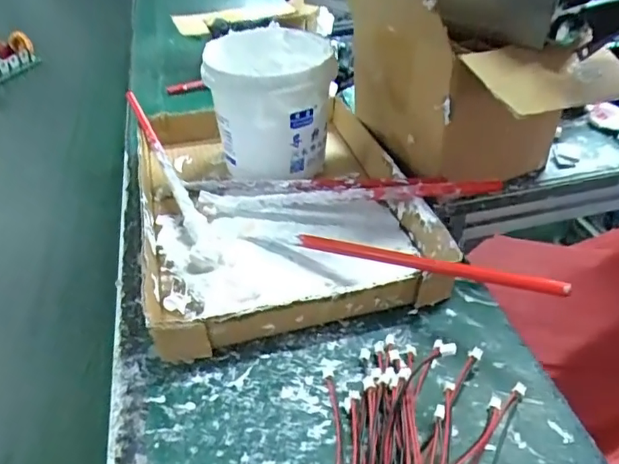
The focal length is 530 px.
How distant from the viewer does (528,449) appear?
0.316m

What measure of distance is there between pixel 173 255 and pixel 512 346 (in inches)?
10.98

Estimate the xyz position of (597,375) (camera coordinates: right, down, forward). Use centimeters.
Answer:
(47.7, 23.7, 87.6)

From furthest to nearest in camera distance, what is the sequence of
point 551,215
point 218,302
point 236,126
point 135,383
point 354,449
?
point 551,215
point 236,126
point 218,302
point 135,383
point 354,449

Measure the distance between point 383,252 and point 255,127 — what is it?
0.178 m

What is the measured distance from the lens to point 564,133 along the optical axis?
0.574 metres

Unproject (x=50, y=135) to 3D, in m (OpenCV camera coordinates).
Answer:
(-0.323, -0.121, 0.660)

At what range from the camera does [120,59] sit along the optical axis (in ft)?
2.799

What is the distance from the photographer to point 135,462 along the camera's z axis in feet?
1.041

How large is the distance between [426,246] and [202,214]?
0.198 meters

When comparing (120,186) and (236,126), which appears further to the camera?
(120,186)

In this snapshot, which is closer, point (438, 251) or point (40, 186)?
point (438, 251)

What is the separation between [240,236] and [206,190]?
0.242 ft

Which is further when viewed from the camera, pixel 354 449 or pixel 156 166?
pixel 156 166

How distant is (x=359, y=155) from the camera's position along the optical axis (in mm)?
570

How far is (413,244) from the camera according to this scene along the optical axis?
454 millimetres

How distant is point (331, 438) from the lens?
1.060 ft

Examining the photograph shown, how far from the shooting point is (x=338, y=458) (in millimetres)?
315

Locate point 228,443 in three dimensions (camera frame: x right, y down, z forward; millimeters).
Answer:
(-50, 129, 324)

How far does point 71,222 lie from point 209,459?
1.077 ft

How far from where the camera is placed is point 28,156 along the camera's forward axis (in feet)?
2.037

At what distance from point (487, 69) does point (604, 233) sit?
0.817m

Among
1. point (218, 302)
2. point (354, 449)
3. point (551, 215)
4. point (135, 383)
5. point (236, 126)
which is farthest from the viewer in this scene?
point (551, 215)
